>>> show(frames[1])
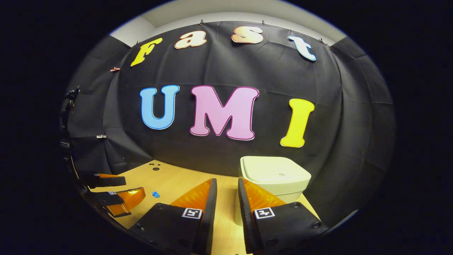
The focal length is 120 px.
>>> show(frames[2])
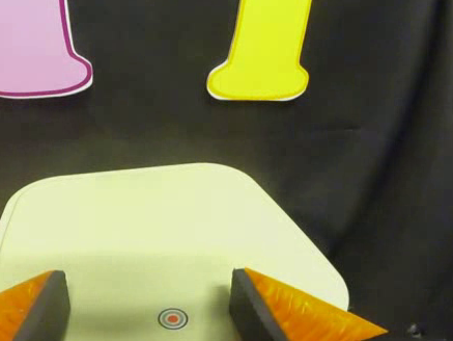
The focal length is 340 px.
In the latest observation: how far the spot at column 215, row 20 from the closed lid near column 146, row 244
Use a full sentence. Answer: Measured in 3D, the distance from the spot at column 215, row 20 to the closed lid near column 146, row 244 is 33 centimetres.
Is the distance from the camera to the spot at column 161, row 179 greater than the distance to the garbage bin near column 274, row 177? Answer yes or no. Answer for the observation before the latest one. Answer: Yes
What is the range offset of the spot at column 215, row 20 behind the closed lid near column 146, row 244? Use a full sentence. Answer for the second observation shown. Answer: How much farther the spot at column 215, row 20 is than the closed lid near column 146, row 244 from the camera: 18 centimetres.
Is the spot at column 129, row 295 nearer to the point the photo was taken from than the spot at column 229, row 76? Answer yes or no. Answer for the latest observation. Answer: Yes
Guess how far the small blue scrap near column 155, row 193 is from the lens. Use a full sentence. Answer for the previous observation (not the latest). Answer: Measured from the camera, the small blue scrap near column 155, row 193 is 43 centimetres away.
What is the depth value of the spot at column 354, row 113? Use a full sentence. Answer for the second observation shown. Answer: The z-distance from the camera to the spot at column 354, row 113 is 55 centimetres.
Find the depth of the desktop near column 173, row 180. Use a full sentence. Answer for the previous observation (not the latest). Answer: Measured from the camera, the desktop near column 173, row 180 is 62 centimetres away.
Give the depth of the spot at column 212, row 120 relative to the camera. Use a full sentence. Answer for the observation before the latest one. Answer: By my estimate, the spot at column 212, row 120 is 61 centimetres from the camera.
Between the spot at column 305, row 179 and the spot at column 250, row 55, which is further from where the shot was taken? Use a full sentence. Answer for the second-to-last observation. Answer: Given the spot at column 250, row 55 and the spot at column 305, row 179, the farther one from the lens is the spot at column 250, row 55.
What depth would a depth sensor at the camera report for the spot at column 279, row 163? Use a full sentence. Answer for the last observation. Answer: The spot at column 279, row 163 sits 59 centimetres from the camera.
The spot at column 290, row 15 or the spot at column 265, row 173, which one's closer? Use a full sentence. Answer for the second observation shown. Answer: Between the spot at column 265, row 173 and the spot at column 290, row 15, the lens is nearest to the spot at column 290, row 15.
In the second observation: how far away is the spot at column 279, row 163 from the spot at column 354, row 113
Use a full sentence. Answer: The vector from the spot at column 354, row 113 to the spot at column 279, row 163 has a length of 17 centimetres.
